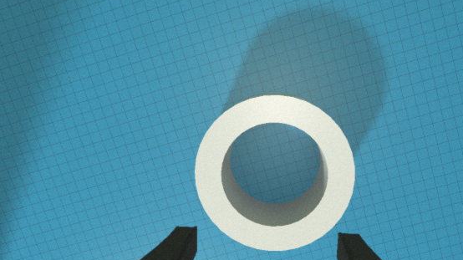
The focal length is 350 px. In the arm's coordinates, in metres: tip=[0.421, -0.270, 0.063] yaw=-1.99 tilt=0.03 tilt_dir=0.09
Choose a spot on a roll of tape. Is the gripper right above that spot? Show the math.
Roll of tape: pixel (274, 217)
Spot straight below the gripper: (273, 156)
Offset right in the picture ≈ 0.003 m
Offset up in the picture ≈ -0.041 m
Picture right, in the arm's axes = (cos(yaw), sin(yaw)) = (cos(-1.99), sin(-1.99)) = (-0.407, -0.913)
Picture up, in the arm's axes = (-sin(yaw), cos(yaw)) = (0.913, -0.407)
Move = offset right × picture right + offset up × picture up = 0.003 × (-0.407, -0.913) + (-0.041) × (0.913, -0.407) = (-0.039, 0.014) m
Target = tip + move = (0.421, -0.270) + (-0.039, 0.014) = (0.382, -0.256) m
Length of the move = √((-0.039)² + 0.014²) = 0.041 m
Lined up (within 0.02 m)? 0.041 ≥ 0.02, so no
